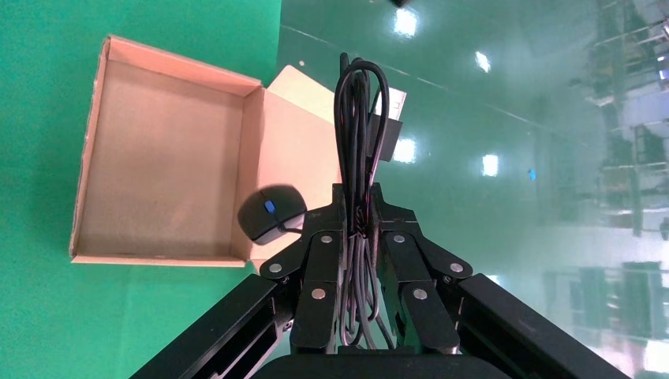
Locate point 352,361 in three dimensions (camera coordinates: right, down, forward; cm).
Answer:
(0.3, 3.2, 6.6)

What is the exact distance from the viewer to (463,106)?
178.5cm

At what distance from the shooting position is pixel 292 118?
0.479 metres

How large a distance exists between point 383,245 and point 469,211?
5.659 feet

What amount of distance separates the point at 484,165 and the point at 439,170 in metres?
0.365

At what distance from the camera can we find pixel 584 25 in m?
2.651

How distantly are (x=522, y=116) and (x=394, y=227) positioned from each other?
2.316 metres

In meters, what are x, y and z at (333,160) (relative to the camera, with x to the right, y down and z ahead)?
(-0.005, -0.050, 0.532)

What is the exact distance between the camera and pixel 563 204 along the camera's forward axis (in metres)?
2.288

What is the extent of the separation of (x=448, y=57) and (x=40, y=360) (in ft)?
6.271

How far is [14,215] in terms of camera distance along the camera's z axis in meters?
0.337

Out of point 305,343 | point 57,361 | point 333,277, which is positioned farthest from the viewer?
point 57,361

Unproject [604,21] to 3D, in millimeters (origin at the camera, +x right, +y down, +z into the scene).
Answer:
(2179, -1394, 2771)

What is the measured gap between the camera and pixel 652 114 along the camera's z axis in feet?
9.216

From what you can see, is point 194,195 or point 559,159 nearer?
point 194,195

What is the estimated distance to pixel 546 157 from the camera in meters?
2.210

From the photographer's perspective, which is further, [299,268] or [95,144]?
[95,144]

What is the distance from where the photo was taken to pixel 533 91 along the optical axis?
7.182 feet

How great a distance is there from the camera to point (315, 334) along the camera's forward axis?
76 millimetres

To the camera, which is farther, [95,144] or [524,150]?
[524,150]

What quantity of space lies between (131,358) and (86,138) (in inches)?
9.61

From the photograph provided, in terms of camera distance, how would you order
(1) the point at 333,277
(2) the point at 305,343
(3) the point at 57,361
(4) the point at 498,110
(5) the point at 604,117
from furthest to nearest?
(5) the point at 604,117 > (4) the point at 498,110 > (3) the point at 57,361 > (1) the point at 333,277 > (2) the point at 305,343

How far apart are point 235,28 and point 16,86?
26.2 cm
